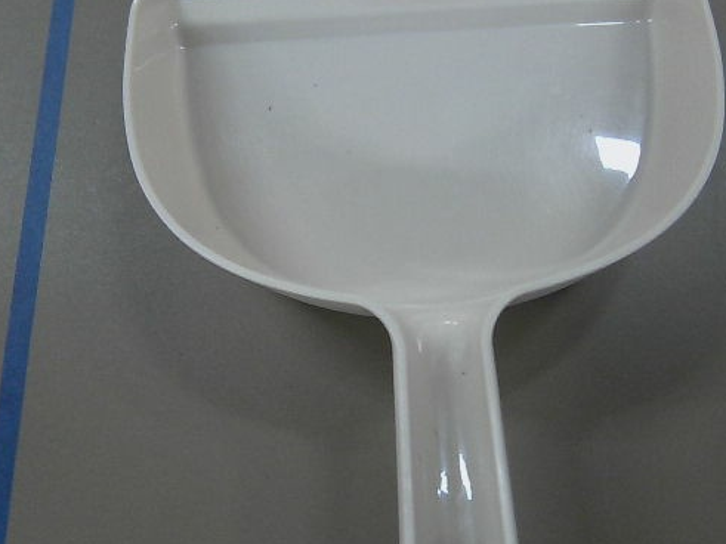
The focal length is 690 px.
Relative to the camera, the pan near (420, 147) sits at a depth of 29cm.
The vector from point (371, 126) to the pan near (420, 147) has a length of 2cm.
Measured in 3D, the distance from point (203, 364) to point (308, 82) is 13cm.
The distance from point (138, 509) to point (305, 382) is 8cm.
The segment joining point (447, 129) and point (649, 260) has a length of 10cm.
